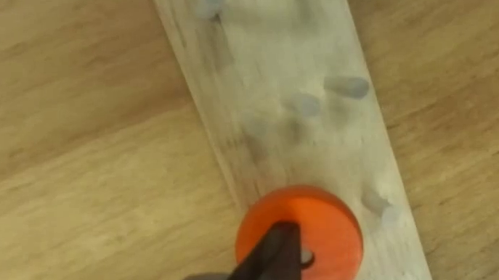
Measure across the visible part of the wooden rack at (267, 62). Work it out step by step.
Actual size ≈ 5.6 cm
Edge pixels: (213, 147), (375, 91)
Size in the image = √((375 - 213)² + (147 - 91)²) = 171 px
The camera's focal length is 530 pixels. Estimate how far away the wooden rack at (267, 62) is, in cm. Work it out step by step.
Depth = focal length · actual size / size in the image = 530 · 5.6 / 171 = 17.4 cm
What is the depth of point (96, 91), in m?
0.160
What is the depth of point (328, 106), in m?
0.170
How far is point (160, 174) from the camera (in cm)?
16.9
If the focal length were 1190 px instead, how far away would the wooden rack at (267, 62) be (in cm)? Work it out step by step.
Depth = focal length · actual size / size in the image = 1190 · 5.6 / 171 = 39.0 cm
